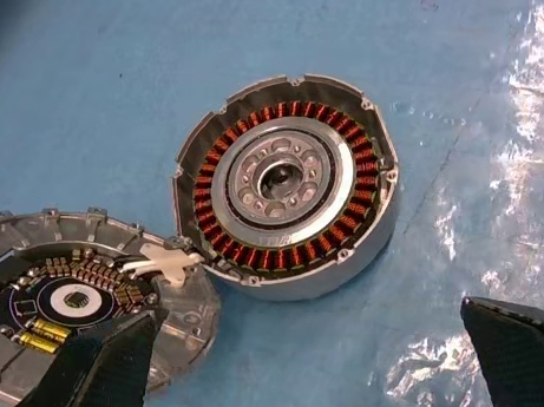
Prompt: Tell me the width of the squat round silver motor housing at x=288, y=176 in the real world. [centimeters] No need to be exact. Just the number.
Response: 8

